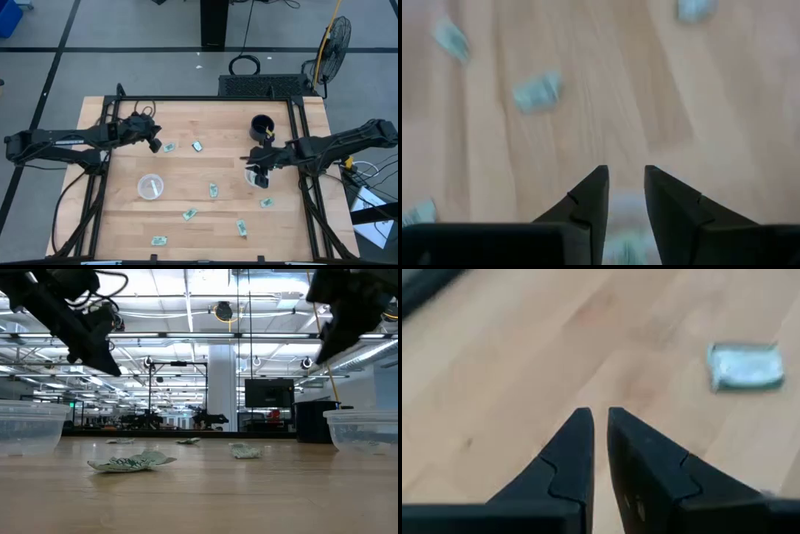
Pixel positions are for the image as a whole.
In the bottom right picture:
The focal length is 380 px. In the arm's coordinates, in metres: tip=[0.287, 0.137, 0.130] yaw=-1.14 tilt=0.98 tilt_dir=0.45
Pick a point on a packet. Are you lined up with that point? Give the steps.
Packet: pixel (746, 365)
Where the gripper would land if it went straight down: (585, 524)
Error right in the picture: about 0.123 m
Error up in the picture: about 0.107 m
Picture right, in the arm's axes = (cos(yaw), sin(yaw)) = (cos(-1.14), sin(-1.14)) = (0.418, -0.909)
Picture up, in the arm's axes = (-sin(yaw), cos(yaw)) = (0.909, 0.418)
Move = error right * picture right + error up * picture up = 0.123 * (0.418, -0.909) + 0.107 * (0.909, 0.418) = (0.149, -0.067) m
Goal = tip + move = (0.287, 0.137) + (0.149, -0.067) = (0.436, 0.070) m
Distance to move = sqrt(0.149^2 + (-0.067)^2) = 0.163 m
Lined up (within 0.02 m)? 0.163 >= 0.02, so no
